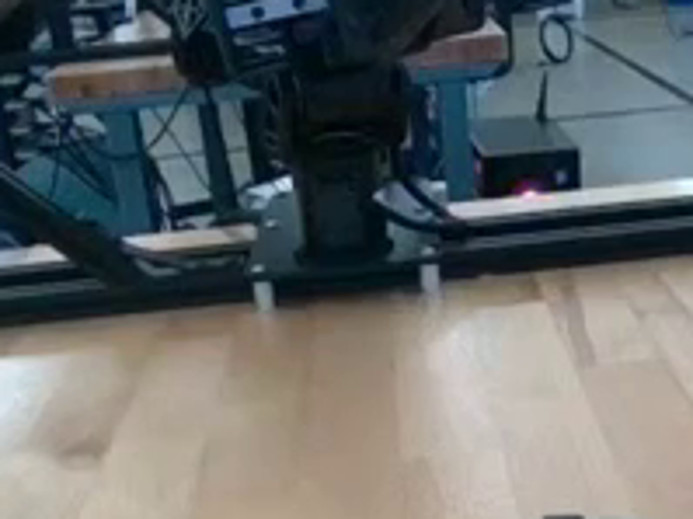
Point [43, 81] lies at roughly 76.1 in from the camera.
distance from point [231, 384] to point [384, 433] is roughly 4.5 in
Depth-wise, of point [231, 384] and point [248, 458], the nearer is point [248, 458].
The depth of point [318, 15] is 24.3 in.
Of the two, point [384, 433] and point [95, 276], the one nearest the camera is point [384, 433].
